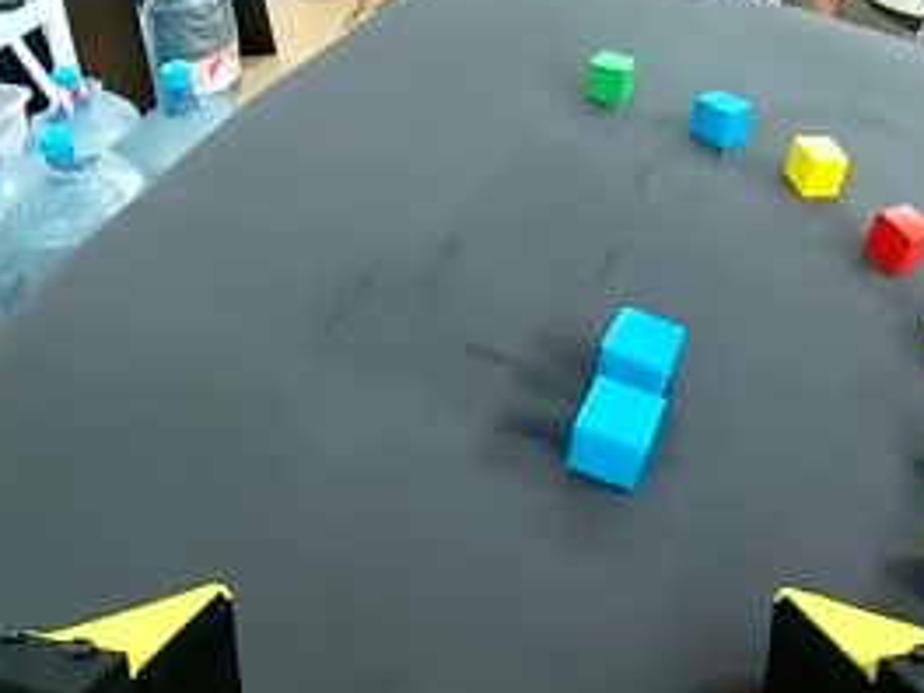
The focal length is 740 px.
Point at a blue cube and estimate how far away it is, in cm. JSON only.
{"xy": [617, 421], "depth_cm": 28.6}
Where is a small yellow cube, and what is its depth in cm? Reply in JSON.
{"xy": [820, 166], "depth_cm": 44.4}
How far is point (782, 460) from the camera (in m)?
0.310
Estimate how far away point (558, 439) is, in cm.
31.6
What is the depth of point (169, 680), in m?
0.081
